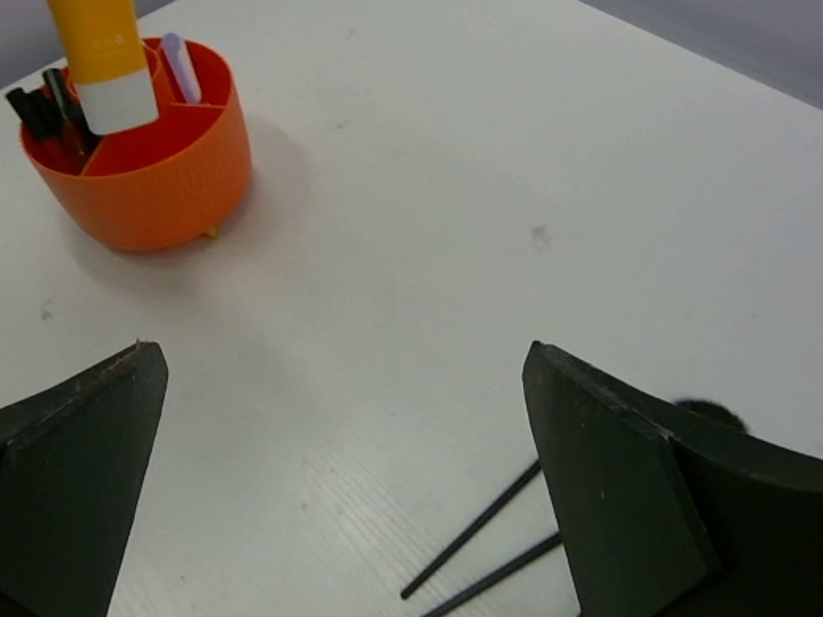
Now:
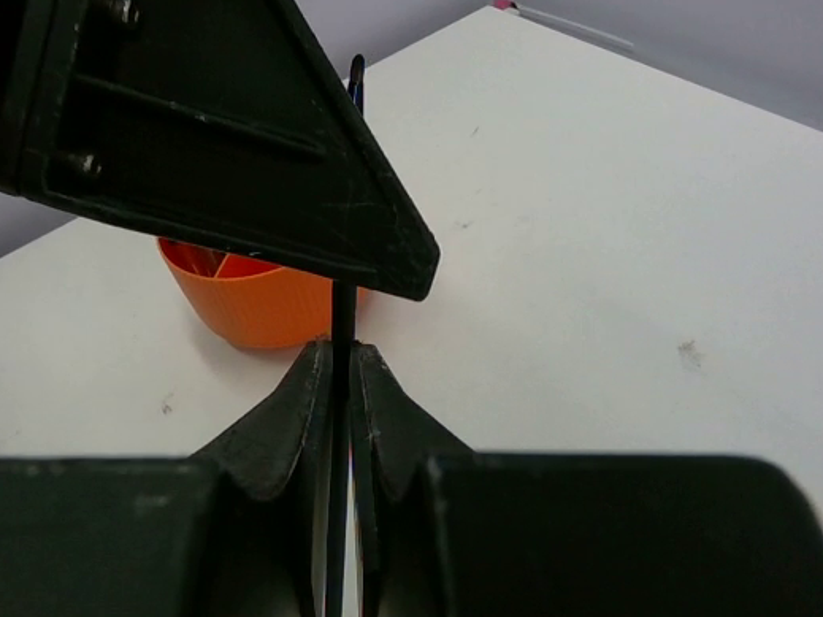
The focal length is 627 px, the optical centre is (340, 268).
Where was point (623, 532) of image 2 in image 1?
on the gripper
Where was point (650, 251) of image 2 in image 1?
[510, 147]
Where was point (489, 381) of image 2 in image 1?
[363, 270]
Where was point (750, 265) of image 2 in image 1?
[594, 158]
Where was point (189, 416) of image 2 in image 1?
[69, 320]
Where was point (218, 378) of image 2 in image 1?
[97, 282]
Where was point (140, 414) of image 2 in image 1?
[16, 322]
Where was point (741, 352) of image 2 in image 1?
[583, 234]
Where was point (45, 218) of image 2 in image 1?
out of view
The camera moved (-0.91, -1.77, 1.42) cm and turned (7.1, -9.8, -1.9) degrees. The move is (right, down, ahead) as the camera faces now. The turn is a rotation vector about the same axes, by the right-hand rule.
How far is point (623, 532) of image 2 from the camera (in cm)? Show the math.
In image 1: it moves with the camera, so can't triangulate
Estimated depth ~ 3.1 cm
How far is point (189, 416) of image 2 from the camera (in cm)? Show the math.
In image 1: (69, 320)
Lens distortion: small
Corrected for the turn = (69, 320) rotated by (-7.1, 9.8, 1.9) degrees = (183, 387)
Disparity in y = 387 - 416 = -29 px
Pixels from centre = 387 - 268 = 119 px
Depth = (focal length * move down - pixels from centre * move ahead) / disparity = (627 * (-1.77) - 119 * 1.42) / (-29) = (-1109.79 - 168.98) / (-29) = -1278.77 / (-29) = 44.1 cm
